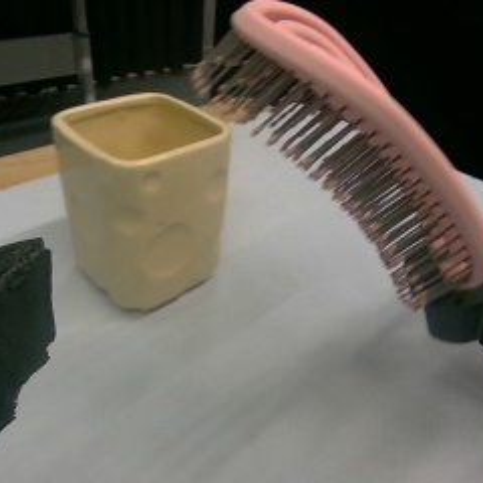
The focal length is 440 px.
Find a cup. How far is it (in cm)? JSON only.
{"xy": [143, 145], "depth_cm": 29.9}
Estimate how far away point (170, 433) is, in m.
0.223
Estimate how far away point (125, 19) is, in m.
2.021
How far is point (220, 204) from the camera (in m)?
0.271
